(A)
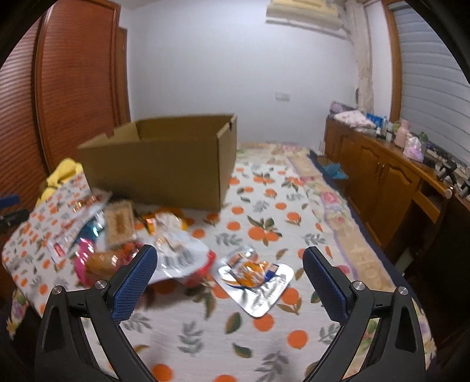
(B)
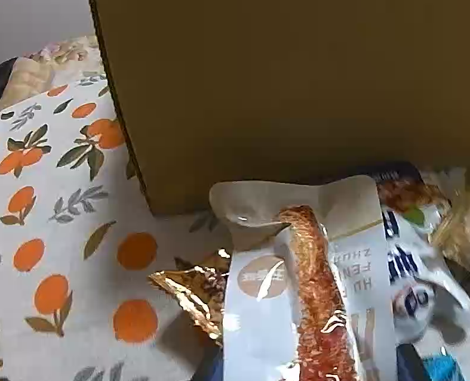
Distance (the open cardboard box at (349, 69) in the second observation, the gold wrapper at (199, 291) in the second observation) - 102 millimetres.
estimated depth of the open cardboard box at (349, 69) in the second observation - 134 millimetres.
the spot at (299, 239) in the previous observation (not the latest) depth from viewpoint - 236 millimetres.
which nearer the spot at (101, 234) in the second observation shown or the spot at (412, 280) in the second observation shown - The spot at (412, 280) in the second observation shown.
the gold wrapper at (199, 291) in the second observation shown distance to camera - 132 millimetres.
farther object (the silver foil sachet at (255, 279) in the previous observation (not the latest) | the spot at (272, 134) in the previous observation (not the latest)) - The spot at (272, 134) in the previous observation (not the latest).
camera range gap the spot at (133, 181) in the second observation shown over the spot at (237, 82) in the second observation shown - 69 millimetres.
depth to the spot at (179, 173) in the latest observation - 161 millimetres.
